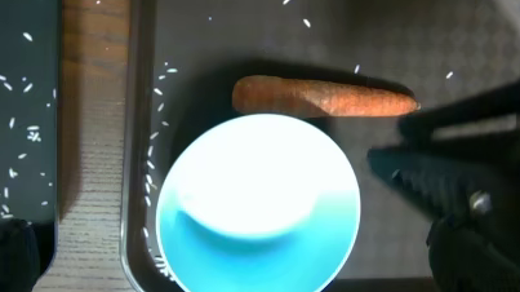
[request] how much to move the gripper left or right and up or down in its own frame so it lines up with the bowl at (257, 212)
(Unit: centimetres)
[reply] The in-plane displacement from the gripper axis to the bowl at (257, 212) amounts to 1.9 centimeters to the right and 12.6 centimeters down.
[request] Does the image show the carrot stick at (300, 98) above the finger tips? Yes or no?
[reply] Yes.
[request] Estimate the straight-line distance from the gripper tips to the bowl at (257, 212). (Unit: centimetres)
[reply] Around 19.6 centimeters, I'd say.
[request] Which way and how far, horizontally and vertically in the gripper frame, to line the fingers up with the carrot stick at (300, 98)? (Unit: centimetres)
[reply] It's 4.7 centimeters to the right and 5.5 centimeters down.
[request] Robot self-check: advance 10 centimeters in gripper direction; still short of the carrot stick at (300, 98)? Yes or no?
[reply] yes
